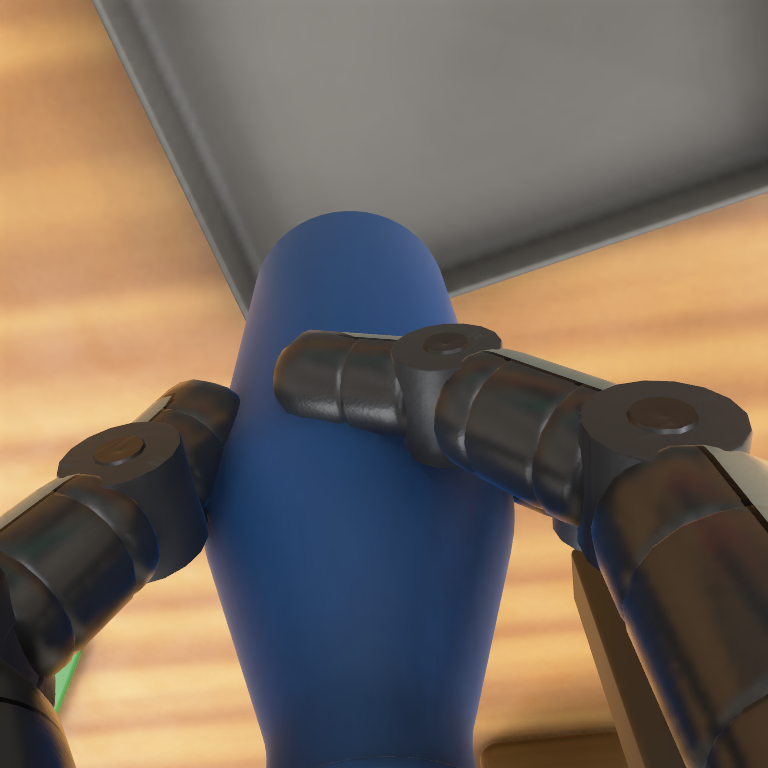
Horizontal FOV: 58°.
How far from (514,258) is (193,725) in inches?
12.87

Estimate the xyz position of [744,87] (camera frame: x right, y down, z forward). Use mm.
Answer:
(128, -105, 247)

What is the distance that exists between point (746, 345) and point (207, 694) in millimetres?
332

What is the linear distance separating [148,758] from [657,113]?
43.6 cm

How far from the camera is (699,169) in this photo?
259 mm

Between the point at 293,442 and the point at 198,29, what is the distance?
7.64 inches

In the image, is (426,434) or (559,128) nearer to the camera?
(426,434)

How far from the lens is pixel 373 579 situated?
0.09 meters

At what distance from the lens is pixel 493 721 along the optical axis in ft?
1.32

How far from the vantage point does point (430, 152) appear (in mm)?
258

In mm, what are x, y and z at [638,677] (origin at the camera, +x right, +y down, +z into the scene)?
(74, 85, 203)

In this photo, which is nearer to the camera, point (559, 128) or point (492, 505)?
point (492, 505)

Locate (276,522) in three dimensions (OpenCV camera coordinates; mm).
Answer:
(-15, 20, 100)

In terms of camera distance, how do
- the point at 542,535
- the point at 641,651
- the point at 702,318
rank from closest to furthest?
the point at 641,651 < the point at 702,318 < the point at 542,535

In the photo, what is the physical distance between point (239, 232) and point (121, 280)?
0.181ft

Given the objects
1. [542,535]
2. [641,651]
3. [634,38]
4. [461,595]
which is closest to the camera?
[641,651]

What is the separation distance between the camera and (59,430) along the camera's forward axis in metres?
0.32

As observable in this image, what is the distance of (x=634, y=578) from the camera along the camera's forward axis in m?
0.06

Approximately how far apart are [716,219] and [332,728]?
256 mm

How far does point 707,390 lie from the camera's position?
0.260ft

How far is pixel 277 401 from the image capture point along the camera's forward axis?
0.368ft

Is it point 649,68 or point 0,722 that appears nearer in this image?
point 0,722

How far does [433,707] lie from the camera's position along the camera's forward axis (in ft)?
0.27
